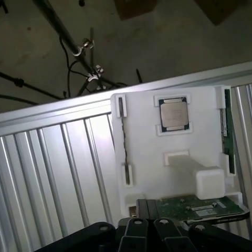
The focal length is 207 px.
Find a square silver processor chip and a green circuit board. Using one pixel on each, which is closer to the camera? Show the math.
Square silver processor chip: pixel (174, 113), depth ≈ 32.7 cm
Green circuit board: pixel (200, 207), depth ≈ 29.5 cm
Compare the depths: 29.5 < 32.7
Closer to the camera: green circuit board
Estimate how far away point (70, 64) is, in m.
1.167
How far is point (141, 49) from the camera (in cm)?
117.9
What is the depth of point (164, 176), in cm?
34.2
